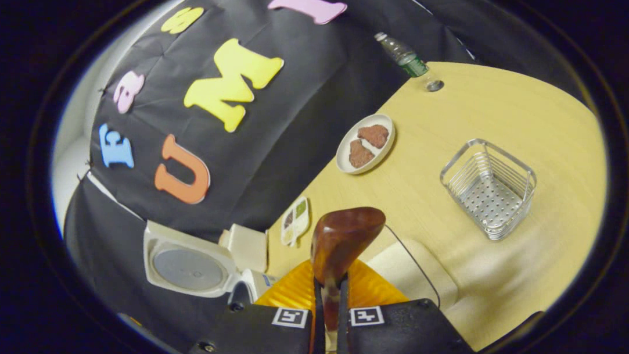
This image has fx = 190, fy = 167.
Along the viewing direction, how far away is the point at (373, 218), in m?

It's about 0.077 metres away.

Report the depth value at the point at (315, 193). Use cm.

Around 60.9 centimetres.

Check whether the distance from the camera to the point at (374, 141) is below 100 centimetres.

yep

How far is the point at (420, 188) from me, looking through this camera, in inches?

11.7 inches from the camera.

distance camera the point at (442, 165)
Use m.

0.278 metres or so.

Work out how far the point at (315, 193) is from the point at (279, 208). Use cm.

Close to 29.1 centimetres.

